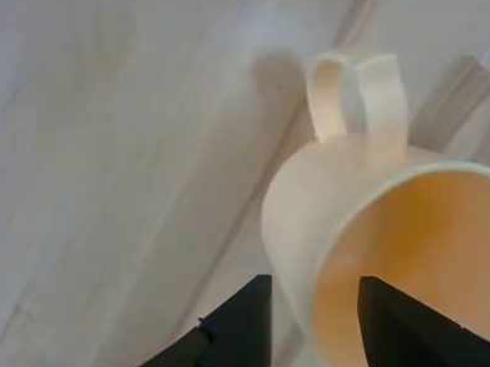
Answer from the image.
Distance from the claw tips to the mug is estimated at 7.6 centimetres.
